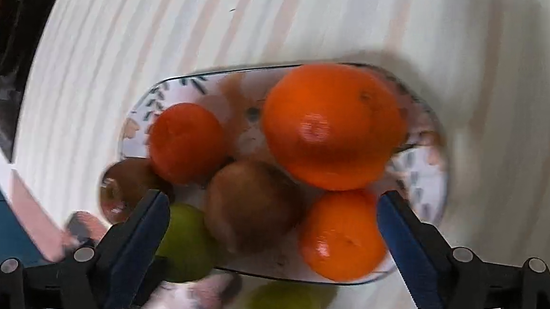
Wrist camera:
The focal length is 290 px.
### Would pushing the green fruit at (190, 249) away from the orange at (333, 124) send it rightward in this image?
no

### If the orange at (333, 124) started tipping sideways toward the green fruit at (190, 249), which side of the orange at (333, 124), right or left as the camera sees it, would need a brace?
left

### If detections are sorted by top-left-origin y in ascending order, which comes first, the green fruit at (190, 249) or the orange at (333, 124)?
the orange

